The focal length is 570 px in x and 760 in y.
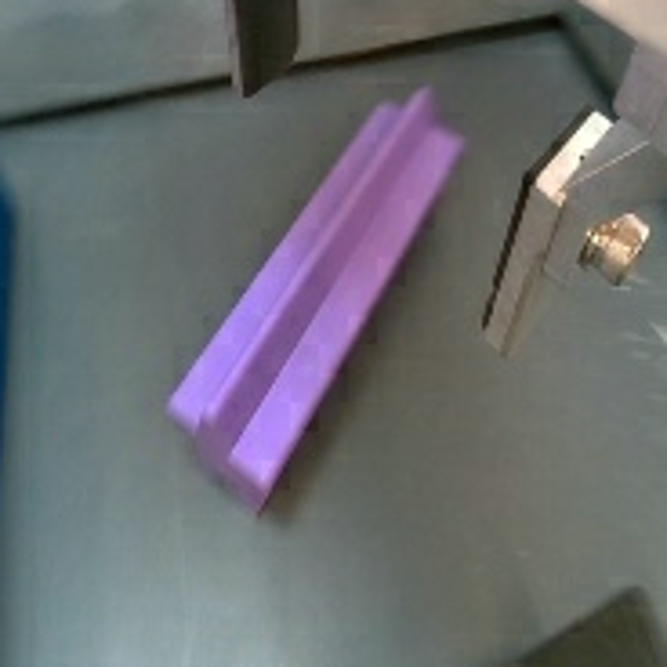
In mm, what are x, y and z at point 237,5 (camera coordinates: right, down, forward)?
(-23, -60, 135)

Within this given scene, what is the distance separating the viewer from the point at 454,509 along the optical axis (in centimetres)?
20.7

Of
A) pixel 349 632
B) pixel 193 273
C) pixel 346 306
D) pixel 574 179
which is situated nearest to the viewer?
pixel 574 179

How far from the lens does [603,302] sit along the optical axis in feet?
0.82

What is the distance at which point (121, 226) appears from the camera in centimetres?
26.9

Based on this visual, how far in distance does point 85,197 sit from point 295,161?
105 millimetres

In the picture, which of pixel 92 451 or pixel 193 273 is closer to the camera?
pixel 92 451

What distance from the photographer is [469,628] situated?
0.19m

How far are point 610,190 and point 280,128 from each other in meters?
0.23

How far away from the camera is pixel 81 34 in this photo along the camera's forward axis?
0.29 metres

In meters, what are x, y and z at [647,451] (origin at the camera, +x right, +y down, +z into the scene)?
(0.120, 0.034, 0.217)

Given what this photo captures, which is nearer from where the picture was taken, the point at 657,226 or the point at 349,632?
the point at 349,632

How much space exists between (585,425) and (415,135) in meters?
0.12

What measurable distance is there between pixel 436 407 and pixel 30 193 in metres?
0.21

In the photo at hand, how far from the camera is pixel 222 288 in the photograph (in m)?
0.25

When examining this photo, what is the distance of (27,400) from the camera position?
226mm

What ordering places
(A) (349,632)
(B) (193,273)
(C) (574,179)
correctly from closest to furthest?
(C) (574,179) → (A) (349,632) → (B) (193,273)

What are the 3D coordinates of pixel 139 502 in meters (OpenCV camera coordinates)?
(-0.070, 0.045, 0.208)

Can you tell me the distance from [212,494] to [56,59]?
203 mm

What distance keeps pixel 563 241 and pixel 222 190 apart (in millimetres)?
203

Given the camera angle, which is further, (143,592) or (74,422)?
(74,422)

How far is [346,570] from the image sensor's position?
19.7 cm

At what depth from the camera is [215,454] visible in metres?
0.19
